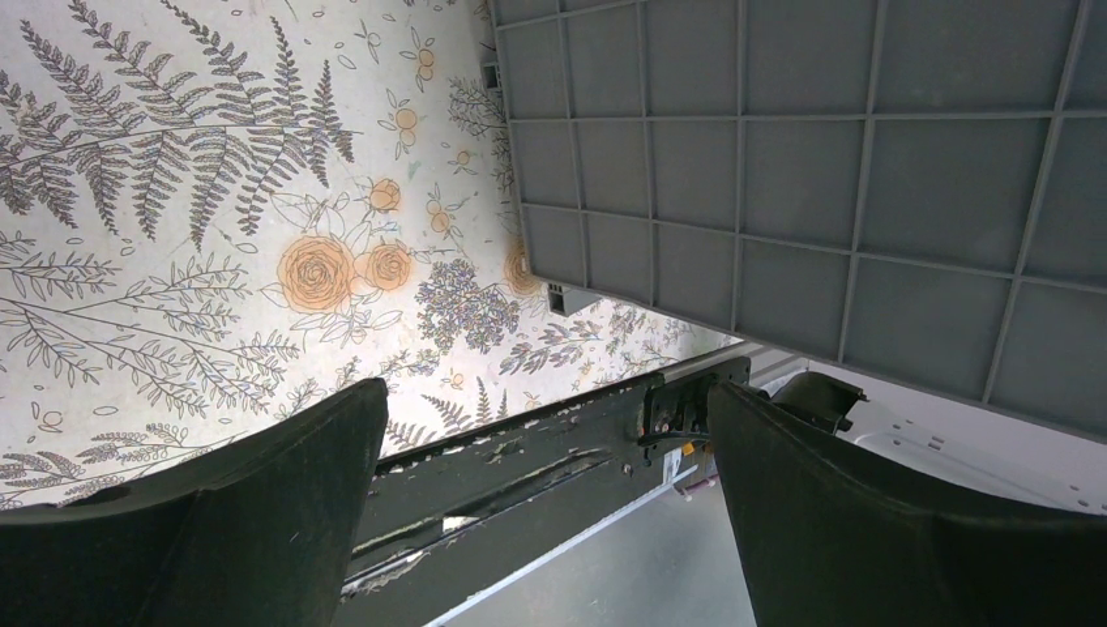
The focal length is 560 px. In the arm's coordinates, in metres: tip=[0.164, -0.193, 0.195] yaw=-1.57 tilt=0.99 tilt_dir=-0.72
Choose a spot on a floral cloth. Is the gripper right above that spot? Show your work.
Floral cloth: at (263, 248)
Spot straight below the gripper: (281, 304)
Offset right in the picture: about -0.006 m
Offset up in the picture: about 0.028 m
Picture right, in the arm's axes = (cos(yaw), sin(yaw)) = (cos(-1.57), sin(-1.57)) = (0.001, -1.000)
Picture up, in the arm's axes = (-sin(yaw), cos(yaw)) = (1.000, 0.001)
Move = offset right * picture right + offset up * picture up = -0.006 * (0.001, -1.000) + 0.028 * (1.000, 0.001) = (0.028, 0.006) m
New position = tip + move = (0.164, -0.193) + (0.028, 0.006) = (0.192, -0.187) m
Distance to move = sqrt(0.028^2 + 0.006^2) = 0.029 m
Lined up (within 0.02 m)? 0.029 >= 0.02, so no
